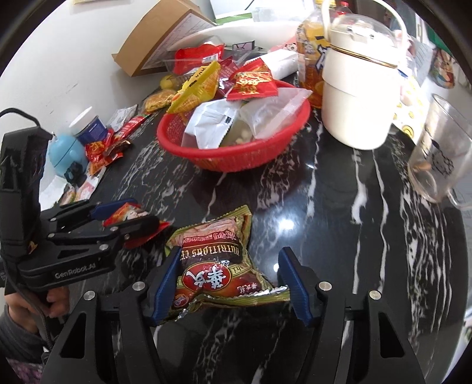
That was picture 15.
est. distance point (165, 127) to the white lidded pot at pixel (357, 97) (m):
0.217
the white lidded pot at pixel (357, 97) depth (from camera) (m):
0.127
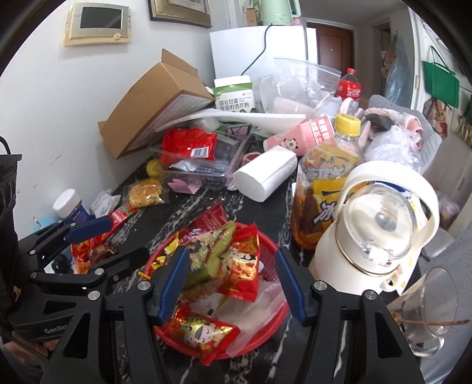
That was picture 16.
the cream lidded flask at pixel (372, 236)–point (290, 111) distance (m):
0.431
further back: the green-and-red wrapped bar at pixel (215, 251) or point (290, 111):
point (290, 111)
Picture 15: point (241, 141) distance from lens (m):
0.168
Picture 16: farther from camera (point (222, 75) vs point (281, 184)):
point (222, 75)
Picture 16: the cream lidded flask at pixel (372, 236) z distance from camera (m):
0.101
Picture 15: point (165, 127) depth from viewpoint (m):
0.196
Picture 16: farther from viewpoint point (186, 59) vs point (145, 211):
point (186, 59)
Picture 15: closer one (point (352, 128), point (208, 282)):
point (208, 282)
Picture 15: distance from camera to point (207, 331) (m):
0.119
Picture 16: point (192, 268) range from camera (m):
0.127
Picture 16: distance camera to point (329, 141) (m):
0.180
